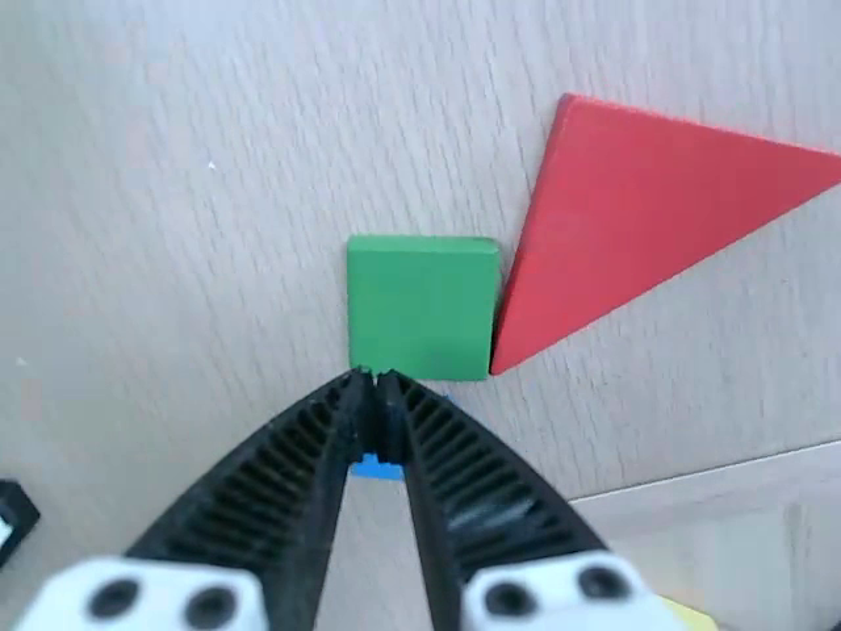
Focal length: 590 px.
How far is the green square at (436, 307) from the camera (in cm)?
14.4
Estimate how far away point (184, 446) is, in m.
0.171
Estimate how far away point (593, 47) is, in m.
0.130
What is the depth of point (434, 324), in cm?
14.8
